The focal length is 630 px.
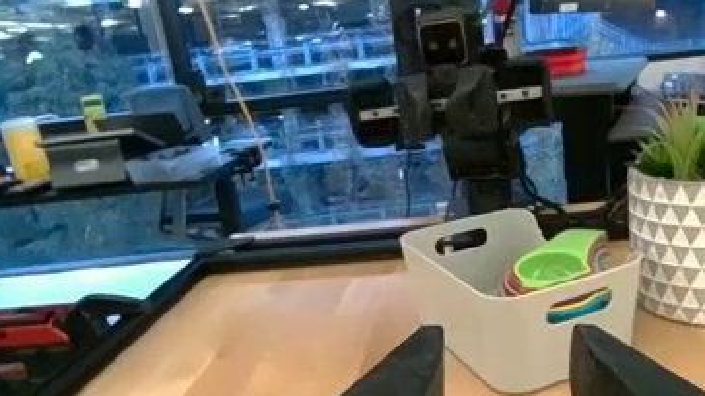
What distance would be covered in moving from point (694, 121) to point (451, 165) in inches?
11.42

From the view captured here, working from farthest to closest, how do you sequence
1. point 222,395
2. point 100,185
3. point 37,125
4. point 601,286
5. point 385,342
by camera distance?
1. point 37,125
2. point 100,185
3. point 385,342
4. point 222,395
5. point 601,286

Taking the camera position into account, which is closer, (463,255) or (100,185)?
(463,255)

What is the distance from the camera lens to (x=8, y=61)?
379.6 centimetres

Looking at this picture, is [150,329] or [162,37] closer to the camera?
[150,329]

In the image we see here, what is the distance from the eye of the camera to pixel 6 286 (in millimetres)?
3769

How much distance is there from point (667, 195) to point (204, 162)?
1.735 metres

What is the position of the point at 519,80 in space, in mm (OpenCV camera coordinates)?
(155, -108, 573)

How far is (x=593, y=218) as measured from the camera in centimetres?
73.2

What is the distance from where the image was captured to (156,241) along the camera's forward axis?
364.9 centimetres

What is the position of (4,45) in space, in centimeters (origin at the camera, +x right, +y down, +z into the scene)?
(-186.7, -81.8, 378.2)

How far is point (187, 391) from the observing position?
53.0 centimetres

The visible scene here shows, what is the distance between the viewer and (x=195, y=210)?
9.309 feet

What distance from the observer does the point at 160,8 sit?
11.532ft

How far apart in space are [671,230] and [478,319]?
0.605ft

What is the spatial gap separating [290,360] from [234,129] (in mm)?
3156

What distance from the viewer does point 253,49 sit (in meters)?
3.549

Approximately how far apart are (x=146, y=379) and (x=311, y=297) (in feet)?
0.630

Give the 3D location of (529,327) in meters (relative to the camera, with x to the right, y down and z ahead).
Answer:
(0.123, 0.090, 0.420)

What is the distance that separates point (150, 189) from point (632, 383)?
198.1 cm

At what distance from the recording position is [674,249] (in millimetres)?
482

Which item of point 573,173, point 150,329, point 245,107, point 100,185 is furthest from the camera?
point 245,107
